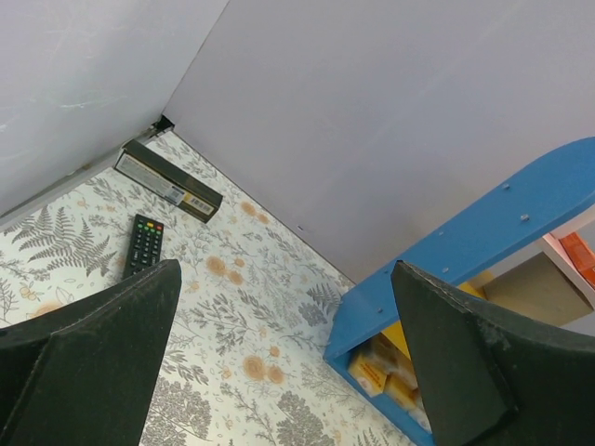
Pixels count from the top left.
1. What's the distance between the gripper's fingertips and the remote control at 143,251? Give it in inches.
17 inches
